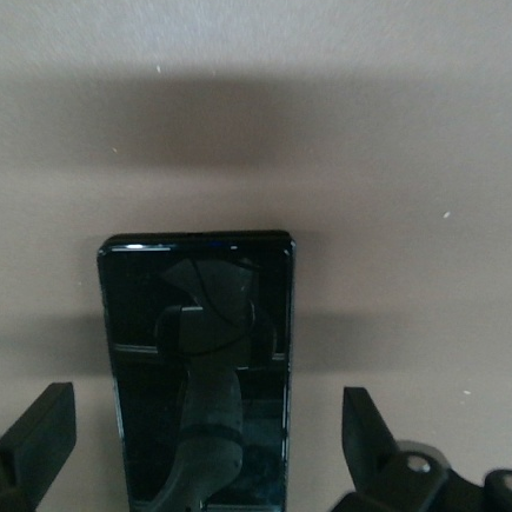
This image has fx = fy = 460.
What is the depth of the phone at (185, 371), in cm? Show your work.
Physical span ≈ 6.8 cm
Opposite edges: (113, 372), (290, 370)
Span in the image = √((290 − 113)² + (372 − 370)²) = 177 px
Distance = focal length × physical span ÷ span in the image = 460 × 6.8 ÷ 177 = 17.7 cm
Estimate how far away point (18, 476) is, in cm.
11.3
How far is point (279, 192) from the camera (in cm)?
16.5
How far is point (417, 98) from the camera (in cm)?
15.5
